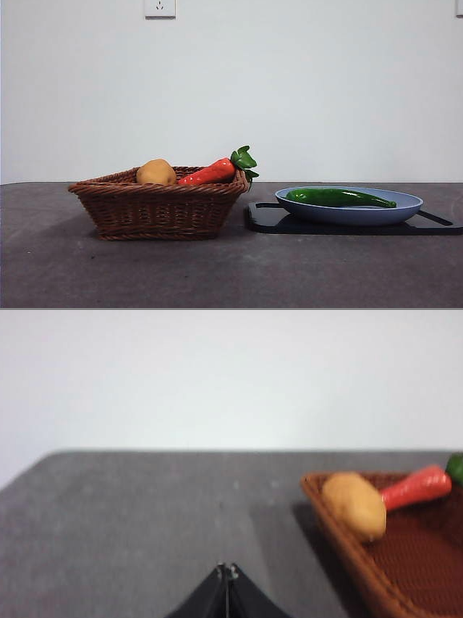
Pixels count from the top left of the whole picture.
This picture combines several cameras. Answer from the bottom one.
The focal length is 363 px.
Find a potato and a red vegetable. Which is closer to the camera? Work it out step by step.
Potato: pixel (355, 505), depth ≈ 38.8 cm
Red vegetable: pixel (418, 485), depth ≈ 44.3 cm
Depths: 38.8 < 44.3
Closer to the camera: potato
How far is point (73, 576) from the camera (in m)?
0.37
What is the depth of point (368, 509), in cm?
38.6
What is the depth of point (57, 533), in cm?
44.0
